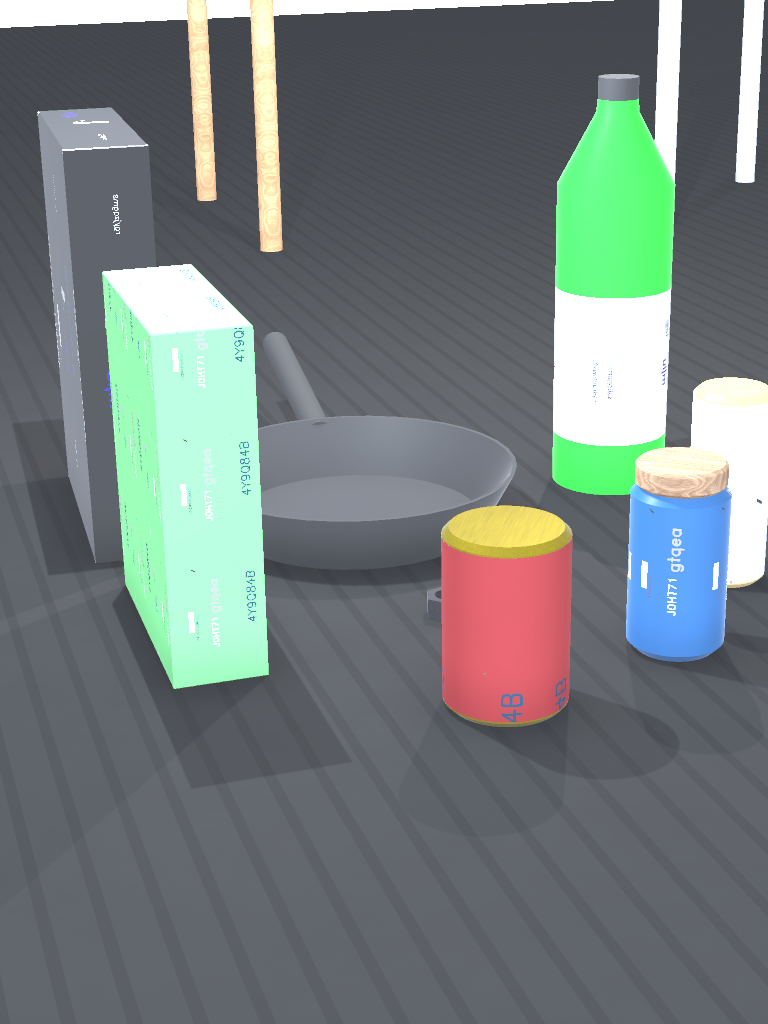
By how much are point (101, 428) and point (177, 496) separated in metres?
0.217

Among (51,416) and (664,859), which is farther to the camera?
(51,416)

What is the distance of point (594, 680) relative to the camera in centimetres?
105.4

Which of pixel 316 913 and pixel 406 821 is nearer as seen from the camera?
pixel 316 913

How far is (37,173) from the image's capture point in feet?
9.234

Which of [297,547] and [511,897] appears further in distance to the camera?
[297,547]

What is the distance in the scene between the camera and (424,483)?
4.522ft

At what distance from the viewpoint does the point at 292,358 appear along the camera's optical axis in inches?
59.13

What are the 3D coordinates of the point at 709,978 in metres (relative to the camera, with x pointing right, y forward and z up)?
(0.143, 0.773, -0.205)

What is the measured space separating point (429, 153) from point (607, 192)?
5.570 feet

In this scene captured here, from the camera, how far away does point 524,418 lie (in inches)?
60.86

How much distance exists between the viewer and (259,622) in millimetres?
1055

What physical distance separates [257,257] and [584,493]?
93.6 cm

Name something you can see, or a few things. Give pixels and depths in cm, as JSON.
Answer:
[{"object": "pan", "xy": [366, 480], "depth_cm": 138.7}, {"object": "box", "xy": [82, 248], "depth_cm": 116.6}]

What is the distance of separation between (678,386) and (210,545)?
2.367 feet

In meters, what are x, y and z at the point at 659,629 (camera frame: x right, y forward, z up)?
(0.167, 1.066, -0.071)

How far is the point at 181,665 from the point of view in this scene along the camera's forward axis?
1.048 meters

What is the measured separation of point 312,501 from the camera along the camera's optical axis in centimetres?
134.4
